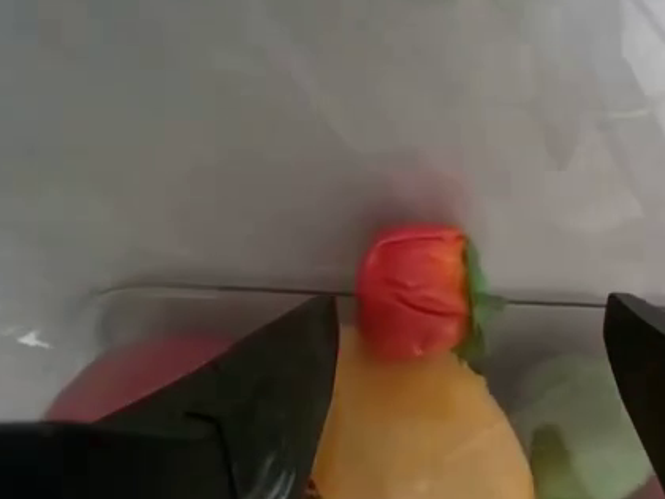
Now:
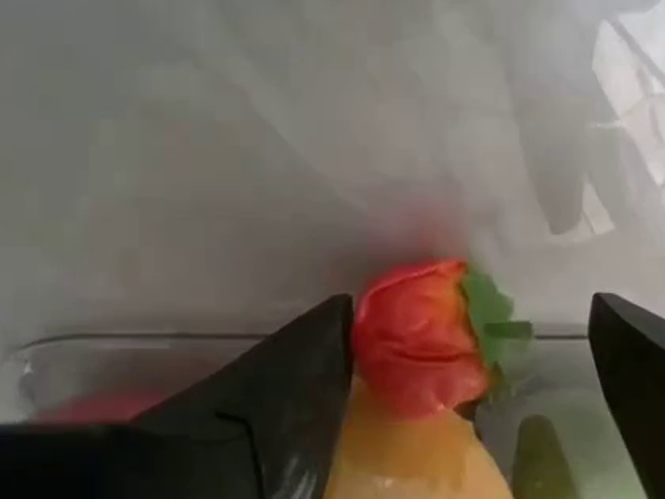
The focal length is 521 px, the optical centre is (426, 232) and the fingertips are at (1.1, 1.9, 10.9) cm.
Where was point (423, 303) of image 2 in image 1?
[428, 262]
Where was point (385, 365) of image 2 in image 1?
[390, 308]
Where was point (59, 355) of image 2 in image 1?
[129, 301]
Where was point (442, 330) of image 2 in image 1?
[442, 289]
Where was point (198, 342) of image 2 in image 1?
[240, 294]
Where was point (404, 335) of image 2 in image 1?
[409, 285]
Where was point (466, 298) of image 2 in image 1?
[466, 266]
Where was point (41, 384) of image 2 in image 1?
[116, 326]
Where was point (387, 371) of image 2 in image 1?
[392, 314]
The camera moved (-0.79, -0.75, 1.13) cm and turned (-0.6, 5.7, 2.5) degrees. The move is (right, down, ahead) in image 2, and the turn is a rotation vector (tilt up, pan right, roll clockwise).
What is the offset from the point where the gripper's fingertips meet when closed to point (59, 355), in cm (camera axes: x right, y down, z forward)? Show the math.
Same point in image 1: (129, 301)
Lens distortion: small
Corrected for the turn = (129, 301) rotated by (0.6, -5.7, -2.5) degrees = (60, 315)
Shift in y = 315 - 355 = -40 px
Pixels from centre = 315 - 232 = 83 px
Depth = (focal length * move down - pixels from centre * move ahead) / shift = (521 * (-0.75) - 83 * 1.13) / (-40) = (-390.75 - 93.79) / (-40) = -484.54 / (-40) = 12.1 cm
Right of the camera ~ -8.7 cm
Down from the camera ~ 2.9 cm
From the fingertips = (right, down, depth) - fingertips = (-8.7, 2.9, 12.1) - (1.1, 1.9, 10.9) = (-9.8, 1.0, 1.2) cm
Would closing now pinch that exact spot? no
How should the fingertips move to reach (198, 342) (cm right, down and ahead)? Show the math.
Same point in image 1: (240, 294)
Lens distortion: small
Corrected for the turn = (240, 294) rotated by (0.6, -5.7, -2.5) degrees = (182, 300)
Shift in y = 300 - 342 = -42 px
Pixels from centre = 300 - 232 = 68 px
Depth = (focal length * move down - pixels from centre * move ahead) / shift = (521 * (-0.75) - 68 * 1.13) / (-42) = (-390.75 - 76.84) / (-42) = -467.59 / (-42) = 11.1 cm
Right of the camera = (x - centre x) * depth / focal length = (198 - 426) * 11.1 / 521 = -4.9 cm
Down from the camera = (y - centre y) * depth / focal length = (342 - 232) * 11.1 / 521 = 2.3 cm
From the fingertips = (right, down, depth) - fingertips = (-4.9, 2.3, 11.1) - (1.1, 1.9, 10.9) = (-6.0, 0.4, 0.2) cm
Would closing now pinch that exact spot? no
